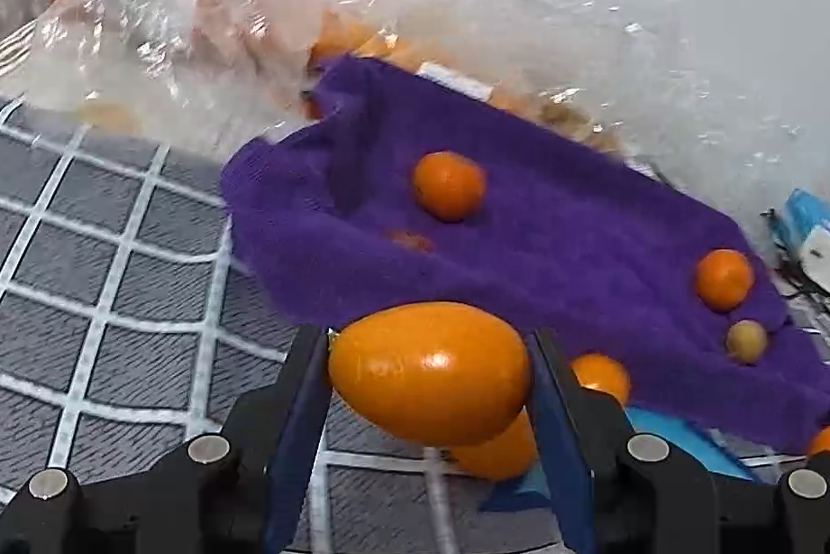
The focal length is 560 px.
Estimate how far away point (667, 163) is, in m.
0.453
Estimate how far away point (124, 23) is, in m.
0.275
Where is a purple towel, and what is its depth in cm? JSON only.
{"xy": [526, 262], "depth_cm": 30.5}
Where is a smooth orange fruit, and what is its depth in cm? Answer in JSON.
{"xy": [432, 370], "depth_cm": 10.0}
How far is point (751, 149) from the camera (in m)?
0.501
